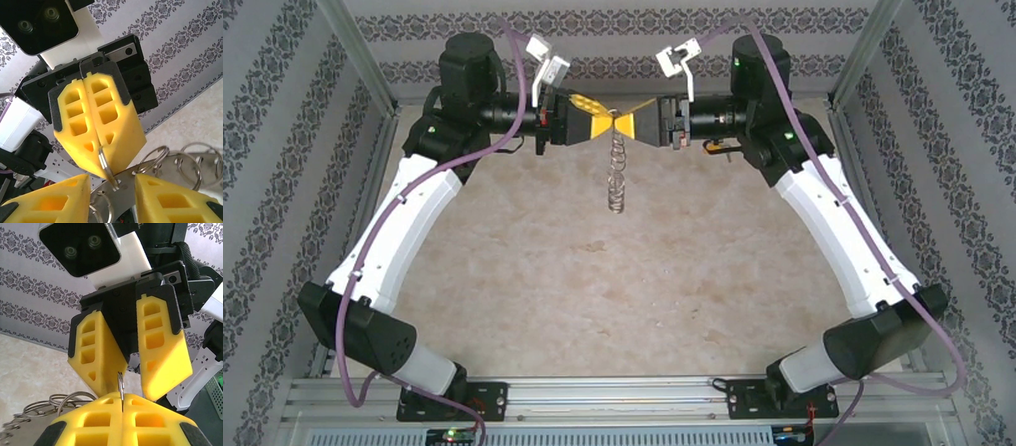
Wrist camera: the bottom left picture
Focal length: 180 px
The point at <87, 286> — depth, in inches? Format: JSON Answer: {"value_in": 27.4}
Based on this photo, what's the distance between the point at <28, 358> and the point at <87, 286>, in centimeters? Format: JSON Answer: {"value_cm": 34.4}
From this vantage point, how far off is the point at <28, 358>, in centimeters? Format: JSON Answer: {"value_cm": 68.7}
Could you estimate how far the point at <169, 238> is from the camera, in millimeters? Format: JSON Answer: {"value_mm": 190}
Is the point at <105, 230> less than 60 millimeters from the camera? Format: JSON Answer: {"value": false}
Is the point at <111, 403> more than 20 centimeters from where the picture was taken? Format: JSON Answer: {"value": false}
